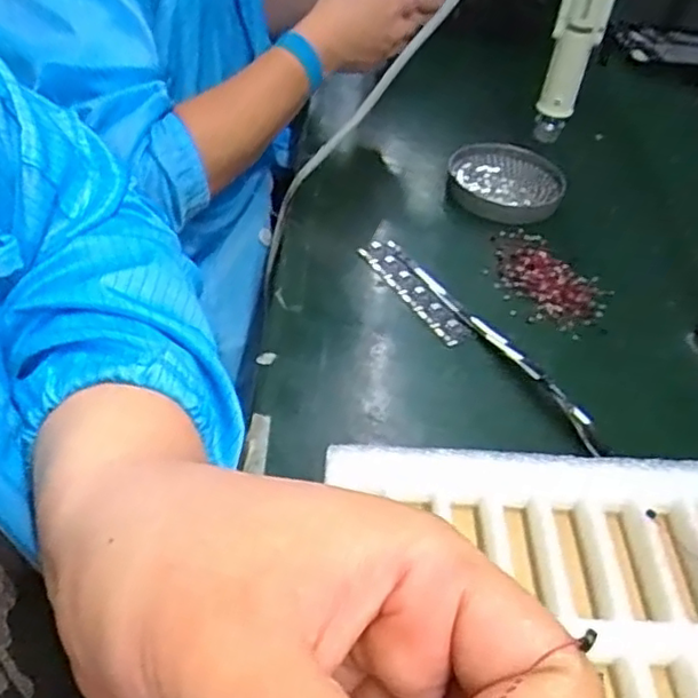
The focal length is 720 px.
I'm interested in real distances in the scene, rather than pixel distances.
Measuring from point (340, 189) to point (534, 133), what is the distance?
0.733 feet

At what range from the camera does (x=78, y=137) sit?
1.121ft

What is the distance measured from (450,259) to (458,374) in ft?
0.476

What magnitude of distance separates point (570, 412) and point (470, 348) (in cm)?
9.4

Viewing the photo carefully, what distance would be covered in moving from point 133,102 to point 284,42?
16.9 centimetres

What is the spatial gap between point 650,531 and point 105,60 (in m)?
0.504

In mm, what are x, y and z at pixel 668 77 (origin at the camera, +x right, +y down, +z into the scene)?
(520, -442, 1166)

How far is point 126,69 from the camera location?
572mm

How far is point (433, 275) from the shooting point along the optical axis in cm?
61.7

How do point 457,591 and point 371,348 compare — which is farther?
point 371,348

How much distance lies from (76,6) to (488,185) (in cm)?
40.9

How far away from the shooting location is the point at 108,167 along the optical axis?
0.346 m

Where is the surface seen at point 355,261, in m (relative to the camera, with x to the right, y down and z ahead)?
(0.006, -0.077, 0.628)

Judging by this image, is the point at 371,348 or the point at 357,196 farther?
the point at 357,196

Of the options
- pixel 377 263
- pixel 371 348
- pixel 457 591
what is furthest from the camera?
pixel 377 263

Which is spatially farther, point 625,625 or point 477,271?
point 477,271

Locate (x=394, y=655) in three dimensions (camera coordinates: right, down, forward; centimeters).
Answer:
(1.0, 6.4, 15.1)

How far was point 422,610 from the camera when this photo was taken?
0.148 meters

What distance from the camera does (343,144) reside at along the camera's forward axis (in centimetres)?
76.9

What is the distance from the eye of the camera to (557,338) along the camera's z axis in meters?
0.594

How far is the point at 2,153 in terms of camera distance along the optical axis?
26.2cm

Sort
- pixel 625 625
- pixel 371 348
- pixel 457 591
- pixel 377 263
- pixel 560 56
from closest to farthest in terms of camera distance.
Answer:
pixel 457 591 → pixel 625 625 → pixel 371 348 → pixel 377 263 → pixel 560 56

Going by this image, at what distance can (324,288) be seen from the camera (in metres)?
0.602
